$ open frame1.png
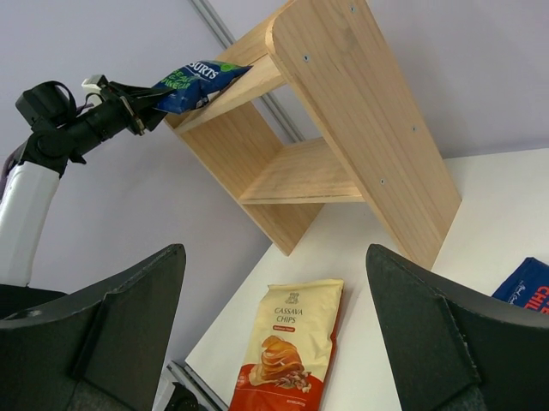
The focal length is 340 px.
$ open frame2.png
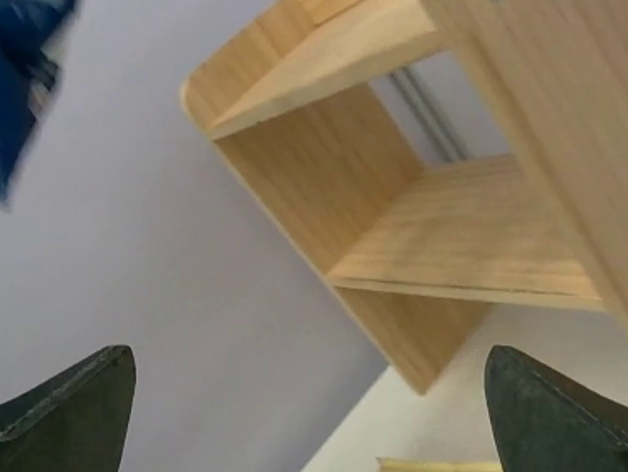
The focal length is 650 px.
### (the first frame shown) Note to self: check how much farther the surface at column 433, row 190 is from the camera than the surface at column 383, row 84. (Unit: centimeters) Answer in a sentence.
The additional distance from the camera to the surface at column 433, row 190, beyond the surface at column 383, row 84, is 9.0 cm.

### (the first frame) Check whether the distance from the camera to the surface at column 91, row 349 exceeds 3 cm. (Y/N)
Y

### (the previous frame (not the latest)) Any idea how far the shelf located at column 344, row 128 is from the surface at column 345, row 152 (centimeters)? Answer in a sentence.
The straight-line distance between the shelf located at column 344, row 128 and the surface at column 345, row 152 is 3.2 cm.

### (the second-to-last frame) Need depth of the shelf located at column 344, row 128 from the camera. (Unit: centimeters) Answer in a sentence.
The shelf located at column 344, row 128 appears at a camera distance of 45.6 cm.

